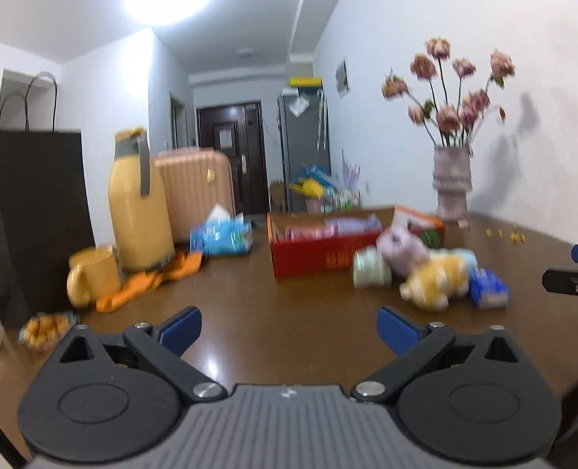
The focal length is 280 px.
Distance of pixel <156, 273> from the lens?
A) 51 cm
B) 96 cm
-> A
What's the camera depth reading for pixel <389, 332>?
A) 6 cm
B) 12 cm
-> B
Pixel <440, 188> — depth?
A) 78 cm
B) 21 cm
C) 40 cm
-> A
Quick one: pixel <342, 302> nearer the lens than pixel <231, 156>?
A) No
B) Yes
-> B
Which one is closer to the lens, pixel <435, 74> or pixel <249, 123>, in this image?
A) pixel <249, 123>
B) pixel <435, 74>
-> B
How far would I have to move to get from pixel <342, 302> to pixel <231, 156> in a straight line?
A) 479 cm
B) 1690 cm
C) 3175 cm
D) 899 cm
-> A
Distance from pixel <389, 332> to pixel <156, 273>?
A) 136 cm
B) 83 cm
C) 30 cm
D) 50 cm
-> D
